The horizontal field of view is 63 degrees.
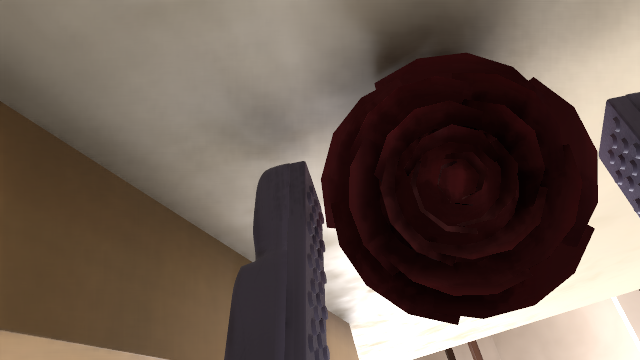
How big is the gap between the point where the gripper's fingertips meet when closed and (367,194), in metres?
0.017

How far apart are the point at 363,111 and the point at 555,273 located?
4.9 centimetres

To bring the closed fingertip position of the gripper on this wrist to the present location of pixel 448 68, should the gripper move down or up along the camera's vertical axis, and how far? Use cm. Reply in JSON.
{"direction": "up", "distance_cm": 2.4}

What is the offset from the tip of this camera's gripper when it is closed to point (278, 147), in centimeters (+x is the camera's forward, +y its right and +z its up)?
(0.6, -0.9, 0.9)

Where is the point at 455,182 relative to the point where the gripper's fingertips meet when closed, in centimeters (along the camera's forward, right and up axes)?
(-2.1, 2.6, 0.1)

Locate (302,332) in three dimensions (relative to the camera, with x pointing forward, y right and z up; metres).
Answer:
(0.082, -0.003, -0.024)

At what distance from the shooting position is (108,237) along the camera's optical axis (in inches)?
4.17

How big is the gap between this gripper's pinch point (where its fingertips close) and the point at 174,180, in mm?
35

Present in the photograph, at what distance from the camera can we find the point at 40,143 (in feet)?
0.315

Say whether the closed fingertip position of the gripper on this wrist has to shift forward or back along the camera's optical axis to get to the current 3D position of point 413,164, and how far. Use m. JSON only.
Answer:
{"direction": "back", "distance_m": 0.018}

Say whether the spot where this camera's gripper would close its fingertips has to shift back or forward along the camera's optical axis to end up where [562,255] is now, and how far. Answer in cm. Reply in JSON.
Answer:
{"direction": "back", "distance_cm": 1.7}

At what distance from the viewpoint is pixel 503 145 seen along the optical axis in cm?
10.3

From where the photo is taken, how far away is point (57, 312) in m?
0.085

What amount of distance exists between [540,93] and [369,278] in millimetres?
51

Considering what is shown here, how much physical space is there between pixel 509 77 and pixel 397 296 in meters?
0.050

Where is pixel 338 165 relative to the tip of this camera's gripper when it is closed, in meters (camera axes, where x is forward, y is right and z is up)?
(-0.009, 0.005, 0.004)

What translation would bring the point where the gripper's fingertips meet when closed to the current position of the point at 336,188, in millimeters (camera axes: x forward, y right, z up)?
(-9, 4, -1)

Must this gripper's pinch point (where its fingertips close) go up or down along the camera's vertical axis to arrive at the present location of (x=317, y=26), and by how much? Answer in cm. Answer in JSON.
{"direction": "up", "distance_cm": 2.9}

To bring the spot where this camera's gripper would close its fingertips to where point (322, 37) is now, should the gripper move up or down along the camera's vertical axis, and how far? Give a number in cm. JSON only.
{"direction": "up", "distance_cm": 2.7}

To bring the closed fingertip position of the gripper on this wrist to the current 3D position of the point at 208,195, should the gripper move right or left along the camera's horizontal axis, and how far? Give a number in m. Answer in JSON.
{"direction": "left", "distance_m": 0.028}
